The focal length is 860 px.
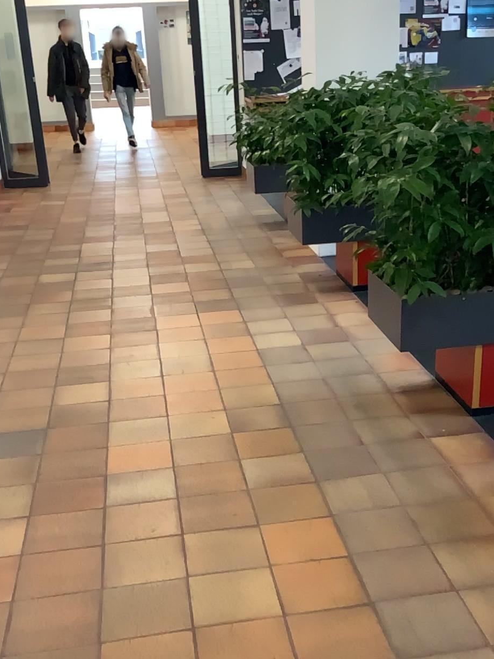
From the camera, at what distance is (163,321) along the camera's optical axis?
4882mm

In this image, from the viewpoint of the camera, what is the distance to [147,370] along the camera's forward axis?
4199 millimetres

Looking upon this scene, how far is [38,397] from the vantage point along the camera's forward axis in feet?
12.9

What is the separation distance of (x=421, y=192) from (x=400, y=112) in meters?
0.43

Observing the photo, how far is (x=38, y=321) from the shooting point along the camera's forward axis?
4.99 metres

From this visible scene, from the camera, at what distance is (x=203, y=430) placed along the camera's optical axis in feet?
11.5

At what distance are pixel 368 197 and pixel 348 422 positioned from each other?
915mm

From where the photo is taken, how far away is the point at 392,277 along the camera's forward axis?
10.6 ft

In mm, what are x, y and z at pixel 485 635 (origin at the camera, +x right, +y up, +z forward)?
(625, -802, 2176)

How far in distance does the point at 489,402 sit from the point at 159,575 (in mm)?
1595

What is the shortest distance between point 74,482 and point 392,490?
1157 millimetres

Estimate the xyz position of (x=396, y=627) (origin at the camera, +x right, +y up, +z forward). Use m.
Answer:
(0.40, -0.80, 2.24)

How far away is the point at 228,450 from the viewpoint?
333 cm

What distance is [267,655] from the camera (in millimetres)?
2170

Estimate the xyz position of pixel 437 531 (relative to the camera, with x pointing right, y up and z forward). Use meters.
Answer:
(0.61, -0.64, 2.69)

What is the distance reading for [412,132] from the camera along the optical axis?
3.18m
